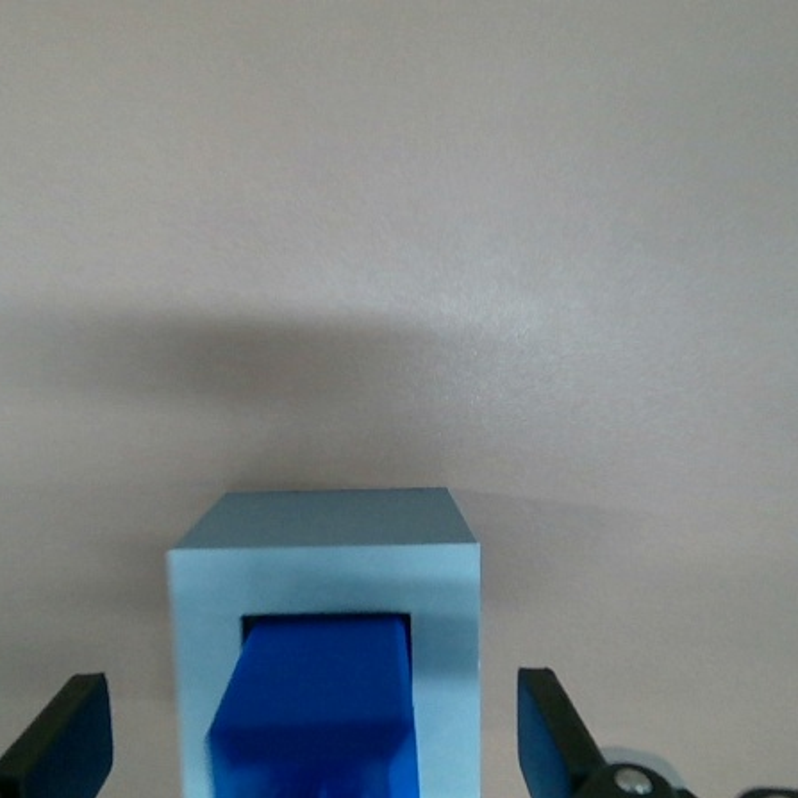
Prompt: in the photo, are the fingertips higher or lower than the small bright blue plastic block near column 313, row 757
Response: higher

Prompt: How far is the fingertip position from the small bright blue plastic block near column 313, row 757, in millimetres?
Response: approx 20 mm

